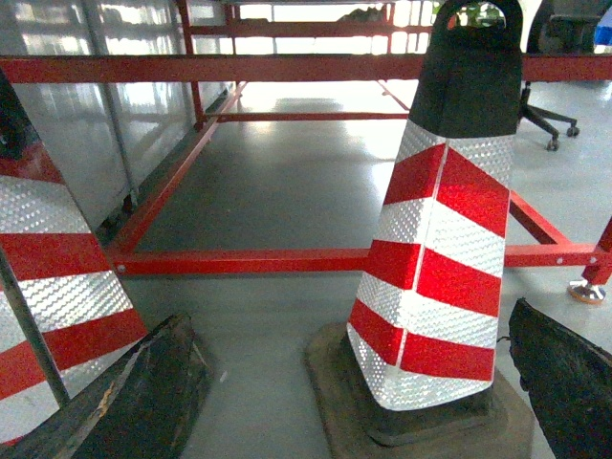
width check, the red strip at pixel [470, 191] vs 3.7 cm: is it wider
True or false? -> True
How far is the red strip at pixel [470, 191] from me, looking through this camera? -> 46.9 cm
